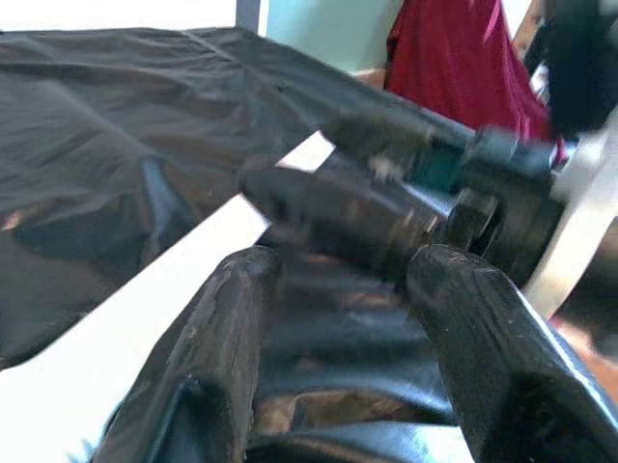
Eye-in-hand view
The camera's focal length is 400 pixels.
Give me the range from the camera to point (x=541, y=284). 106mm
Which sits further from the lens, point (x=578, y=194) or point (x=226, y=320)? point (x=578, y=194)
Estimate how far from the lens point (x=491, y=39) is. 882mm
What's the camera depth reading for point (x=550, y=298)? 105mm
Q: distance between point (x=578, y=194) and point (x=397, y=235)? 48mm
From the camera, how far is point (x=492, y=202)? 119mm
